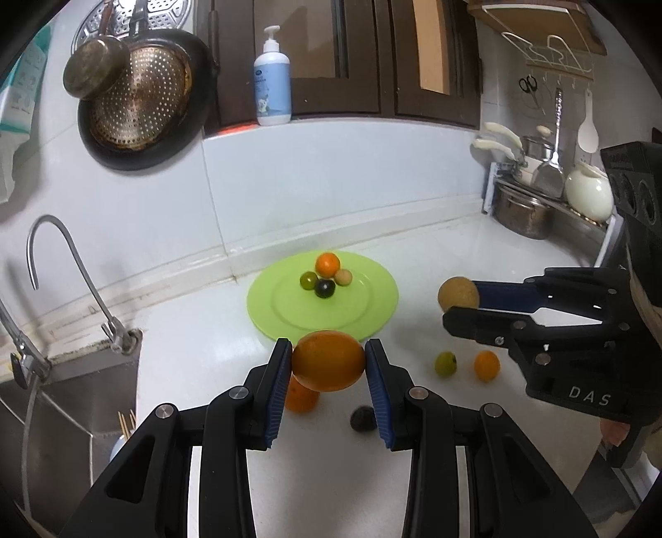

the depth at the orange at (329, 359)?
about 107 mm
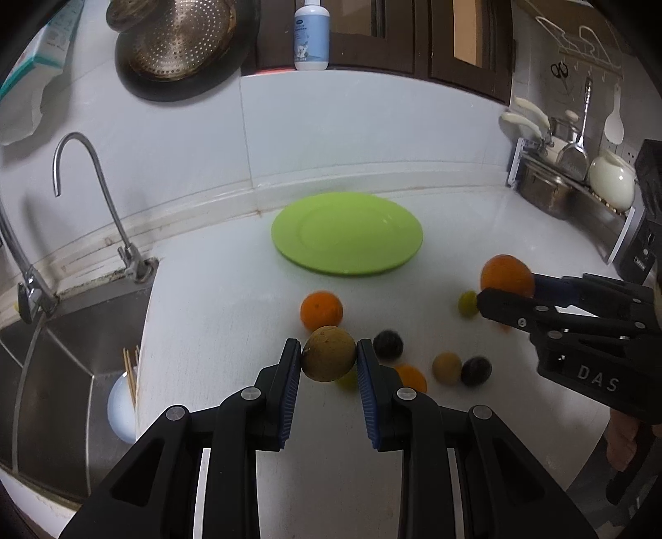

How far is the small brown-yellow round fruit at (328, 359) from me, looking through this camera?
about 109 mm
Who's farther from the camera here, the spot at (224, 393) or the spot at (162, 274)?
the spot at (162, 274)
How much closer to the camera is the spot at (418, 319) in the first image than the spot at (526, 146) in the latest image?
150 mm
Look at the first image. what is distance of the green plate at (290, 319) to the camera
about 337 mm
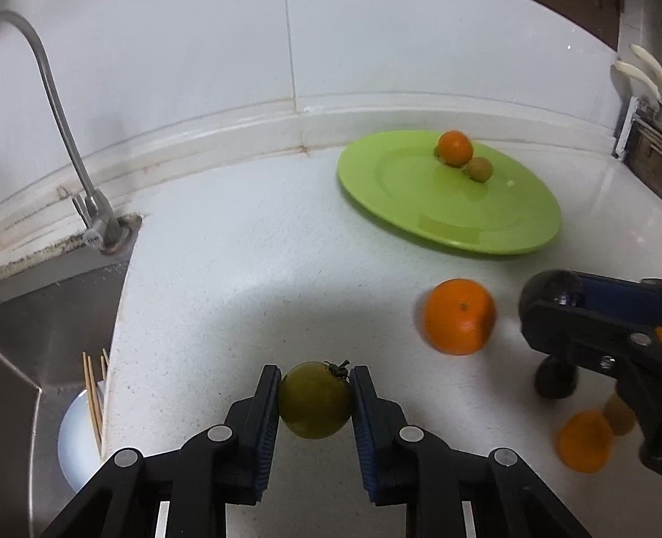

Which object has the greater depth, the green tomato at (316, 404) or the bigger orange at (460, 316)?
the bigger orange
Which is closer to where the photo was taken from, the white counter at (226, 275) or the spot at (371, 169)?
the white counter at (226, 275)
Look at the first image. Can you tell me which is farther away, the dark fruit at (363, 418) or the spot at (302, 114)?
the spot at (302, 114)
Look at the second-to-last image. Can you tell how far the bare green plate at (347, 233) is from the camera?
about 365 mm
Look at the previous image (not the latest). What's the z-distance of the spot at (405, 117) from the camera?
about 405 mm
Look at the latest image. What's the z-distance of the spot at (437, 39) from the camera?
about 294 mm
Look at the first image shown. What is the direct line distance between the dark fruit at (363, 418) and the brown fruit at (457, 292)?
about 144 mm
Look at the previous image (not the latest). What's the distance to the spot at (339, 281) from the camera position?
about 299 mm
